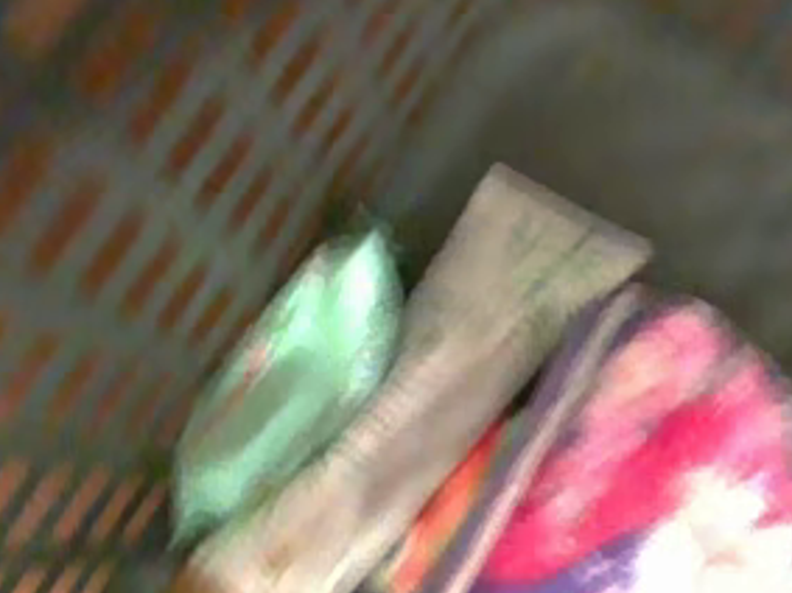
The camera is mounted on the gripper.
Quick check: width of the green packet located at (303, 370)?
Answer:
I'd say 45mm.
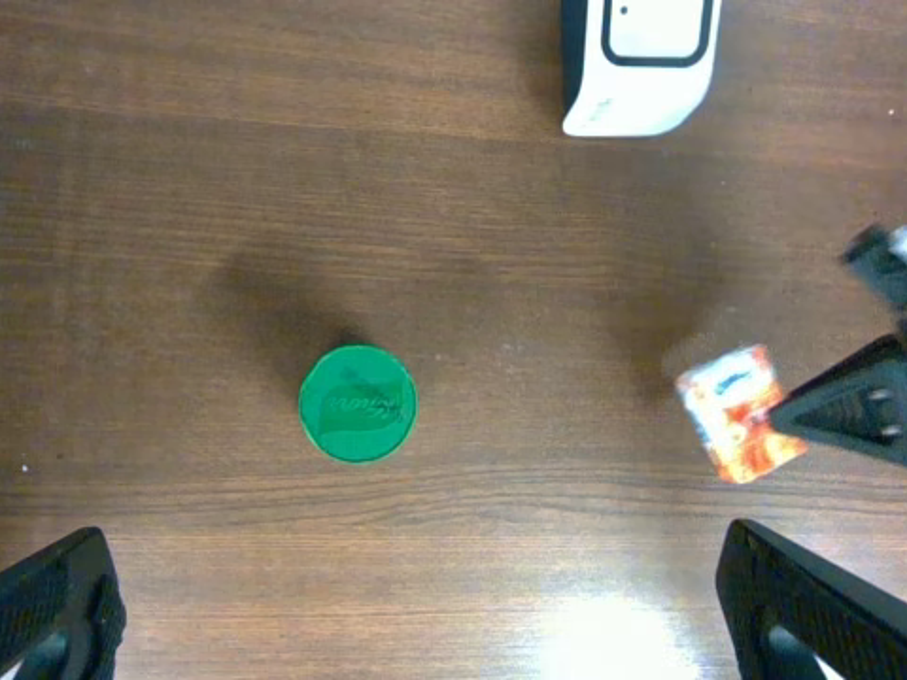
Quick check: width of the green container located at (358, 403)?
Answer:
I'd say 65mm.
